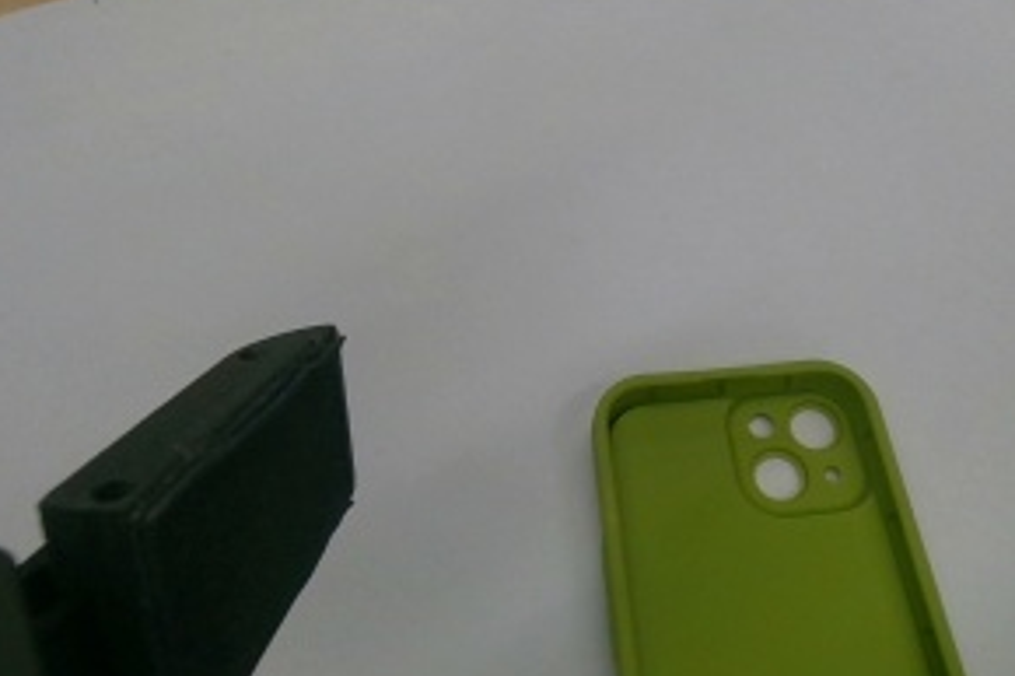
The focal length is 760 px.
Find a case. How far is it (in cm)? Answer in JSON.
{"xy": [771, 551], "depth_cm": 19.0}
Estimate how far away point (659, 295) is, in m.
0.233
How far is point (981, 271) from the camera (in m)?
0.243
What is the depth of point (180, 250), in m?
0.236
